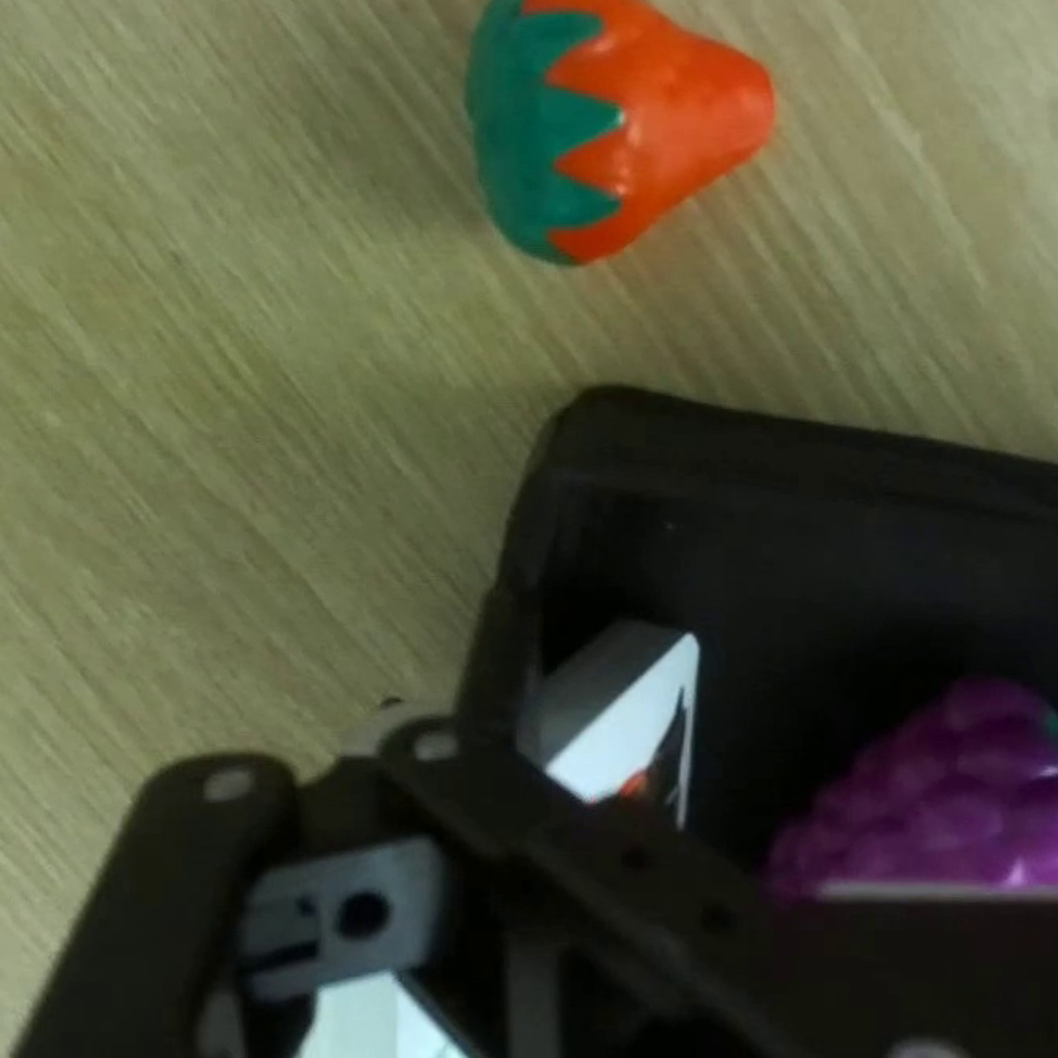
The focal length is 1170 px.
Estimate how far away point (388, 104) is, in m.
0.210
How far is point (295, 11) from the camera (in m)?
0.207
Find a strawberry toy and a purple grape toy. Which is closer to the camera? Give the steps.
Strawberry toy: at (621, 108), depth ~ 16.8 cm
Purple grape toy: at (974, 805), depth ~ 19.6 cm
Comparison: 16.8 < 19.6
Closer to the camera: strawberry toy
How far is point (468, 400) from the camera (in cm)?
22.3
